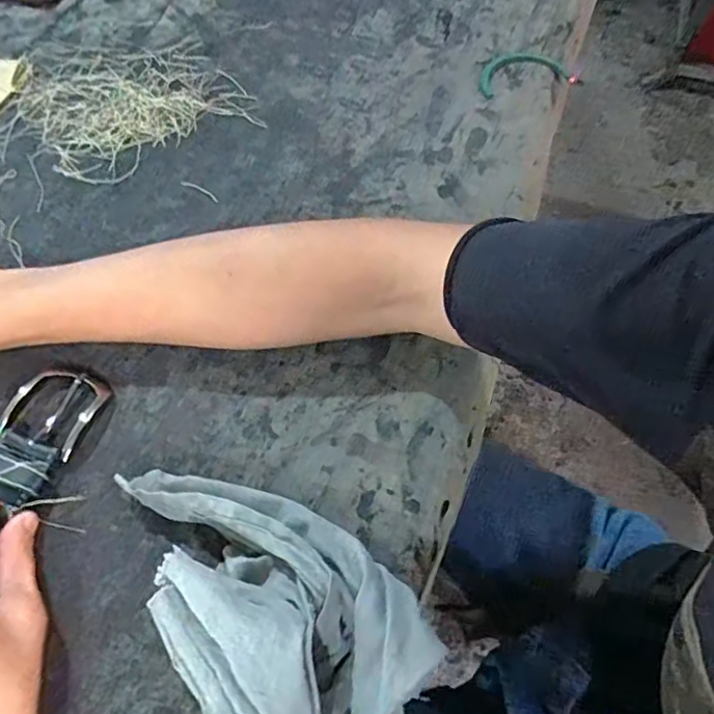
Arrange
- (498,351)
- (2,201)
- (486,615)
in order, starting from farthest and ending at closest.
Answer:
(486,615), (2,201), (498,351)

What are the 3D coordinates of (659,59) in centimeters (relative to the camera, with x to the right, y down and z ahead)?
(103.8, -102.1, 202.5)

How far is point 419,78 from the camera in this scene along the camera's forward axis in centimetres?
48.8

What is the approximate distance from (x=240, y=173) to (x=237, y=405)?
0.187 metres

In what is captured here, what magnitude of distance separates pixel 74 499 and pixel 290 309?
0.481 feet

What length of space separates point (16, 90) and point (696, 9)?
2.311 metres

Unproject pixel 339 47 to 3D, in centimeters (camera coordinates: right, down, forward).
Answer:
(-1.5, -26.9, 51.2)

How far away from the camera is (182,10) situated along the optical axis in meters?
0.531

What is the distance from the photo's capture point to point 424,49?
51.6 centimetres

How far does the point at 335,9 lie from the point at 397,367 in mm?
381

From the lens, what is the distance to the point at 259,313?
0.315m

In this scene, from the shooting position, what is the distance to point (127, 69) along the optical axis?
0.485 metres

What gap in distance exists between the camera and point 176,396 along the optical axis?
338mm

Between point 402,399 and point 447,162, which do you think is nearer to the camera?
point 402,399

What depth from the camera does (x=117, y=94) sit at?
1.532ft

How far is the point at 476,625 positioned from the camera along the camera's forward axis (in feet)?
1.928

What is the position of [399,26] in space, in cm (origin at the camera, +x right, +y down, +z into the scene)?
(3.8, -29.7, 53.0)

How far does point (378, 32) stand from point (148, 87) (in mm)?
206

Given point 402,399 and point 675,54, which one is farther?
point 675,54

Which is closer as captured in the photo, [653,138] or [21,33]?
[21,33]

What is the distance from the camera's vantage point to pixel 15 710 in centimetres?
22.7

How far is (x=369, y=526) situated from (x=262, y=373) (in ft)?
0.362

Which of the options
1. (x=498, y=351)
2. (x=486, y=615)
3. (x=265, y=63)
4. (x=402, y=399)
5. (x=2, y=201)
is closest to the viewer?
(x=498, y=351)
